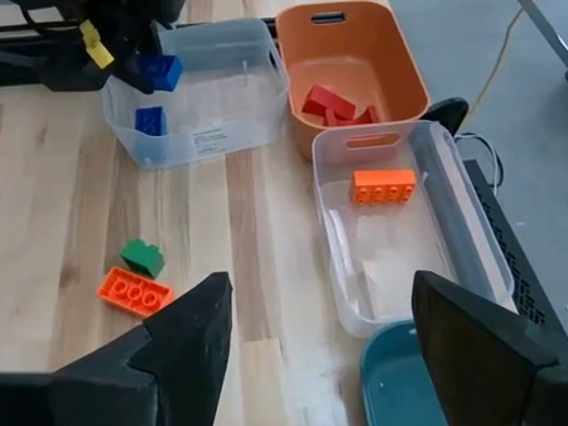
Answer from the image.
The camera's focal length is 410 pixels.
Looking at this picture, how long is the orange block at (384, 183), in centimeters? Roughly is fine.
7 cm

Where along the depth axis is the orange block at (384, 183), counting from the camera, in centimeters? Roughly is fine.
43 cm

